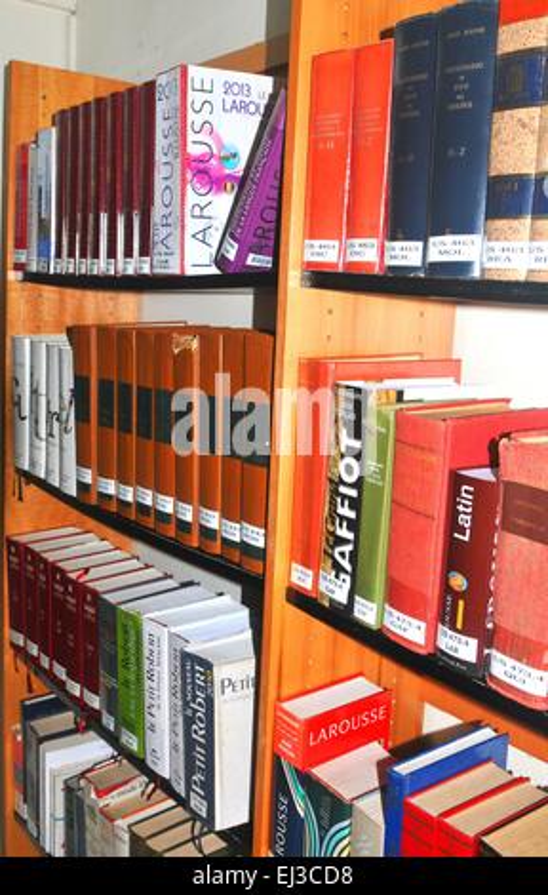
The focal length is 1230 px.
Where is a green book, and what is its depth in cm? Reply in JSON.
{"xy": [137, 659], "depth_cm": 164.8}
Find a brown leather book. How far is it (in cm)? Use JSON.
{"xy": [259, 452], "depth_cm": 144.1}
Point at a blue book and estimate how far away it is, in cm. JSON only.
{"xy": [411, 143], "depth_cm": 125.7}
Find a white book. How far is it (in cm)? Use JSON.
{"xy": [219, 730], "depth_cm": 151.4}
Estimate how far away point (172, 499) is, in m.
1.59
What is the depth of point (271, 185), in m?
1.48
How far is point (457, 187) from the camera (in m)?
1.22
